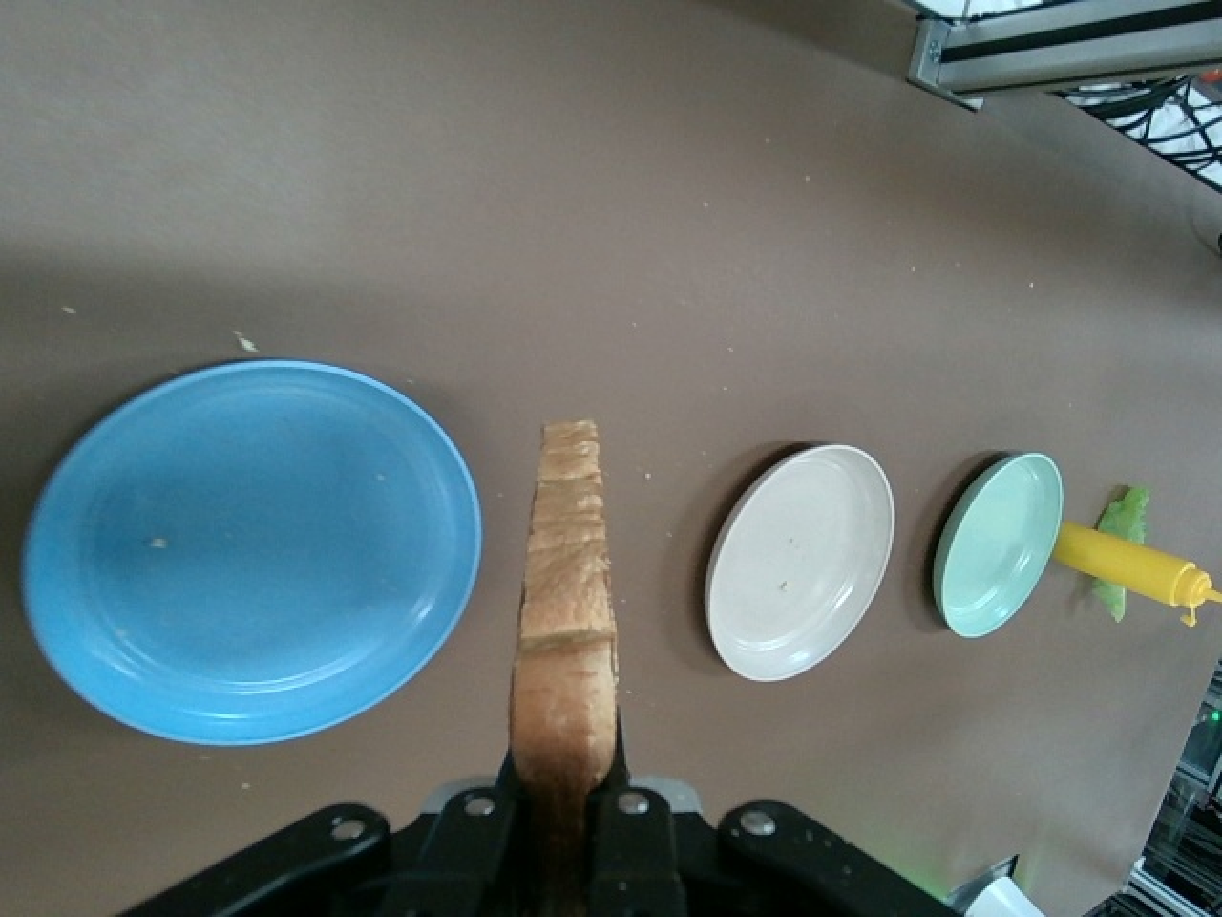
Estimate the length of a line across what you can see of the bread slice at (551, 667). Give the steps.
Physical size ~ 1.7 cm
Edge pixels: (514, 667), (615, 667)
Size in the image = 615 - 514 = 101 px
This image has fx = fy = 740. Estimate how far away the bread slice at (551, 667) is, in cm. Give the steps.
Distance from the camera = focal length * physical size / size in the image = 740 * 1.7 / 101 = 12.5 cm
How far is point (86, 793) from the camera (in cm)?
35.9
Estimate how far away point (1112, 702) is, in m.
1.115
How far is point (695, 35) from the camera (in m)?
0.414
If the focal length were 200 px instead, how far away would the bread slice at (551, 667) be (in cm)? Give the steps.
Distance from the camera = focal length * physical size / size in the image = 200 * 1.7 / 101 = 3.4 cm
